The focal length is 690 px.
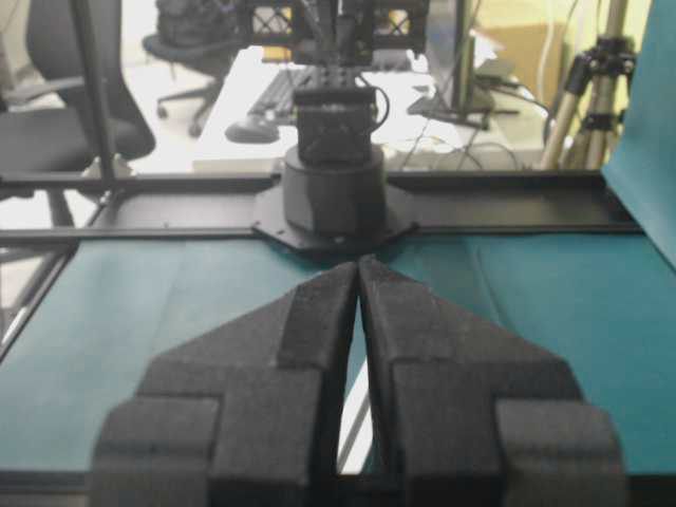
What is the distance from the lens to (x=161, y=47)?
3.029 meters

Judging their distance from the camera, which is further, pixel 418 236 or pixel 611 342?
pixel 418 236

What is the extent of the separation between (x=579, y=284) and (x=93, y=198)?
0.607 metres

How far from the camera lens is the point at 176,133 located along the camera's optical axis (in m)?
3.053

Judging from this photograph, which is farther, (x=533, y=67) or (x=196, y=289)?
(x=533, y=67)

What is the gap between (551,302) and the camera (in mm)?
675

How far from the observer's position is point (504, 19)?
2420 mm

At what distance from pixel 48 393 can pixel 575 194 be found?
68.1 centimetres

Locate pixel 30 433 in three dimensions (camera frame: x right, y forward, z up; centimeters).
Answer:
(-22.6, 51.0, -12.7)

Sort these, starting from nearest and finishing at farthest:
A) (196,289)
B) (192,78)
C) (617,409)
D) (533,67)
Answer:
1. (617,409)
2. (196,289)
3. (533,67)
4. (192,78)

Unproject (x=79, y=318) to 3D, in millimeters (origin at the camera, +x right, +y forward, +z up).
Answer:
(-235, 635, -51)

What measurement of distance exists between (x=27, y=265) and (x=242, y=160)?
25.49 inches

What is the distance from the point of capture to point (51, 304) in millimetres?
655

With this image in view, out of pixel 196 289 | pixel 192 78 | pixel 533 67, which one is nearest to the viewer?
pixel 196 289

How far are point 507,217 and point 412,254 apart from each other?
0.161m

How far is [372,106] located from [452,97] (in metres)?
0.963

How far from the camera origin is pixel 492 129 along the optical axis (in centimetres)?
151.1

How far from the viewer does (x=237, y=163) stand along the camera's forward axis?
1.327 m

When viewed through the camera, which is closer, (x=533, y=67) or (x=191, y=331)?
(x=191, y=331)

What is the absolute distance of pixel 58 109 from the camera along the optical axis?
2.025m

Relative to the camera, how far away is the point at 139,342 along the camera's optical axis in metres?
0.605

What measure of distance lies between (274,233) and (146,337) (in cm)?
19.6

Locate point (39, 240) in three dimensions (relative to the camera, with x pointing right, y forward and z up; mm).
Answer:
(-325, 759, 25)
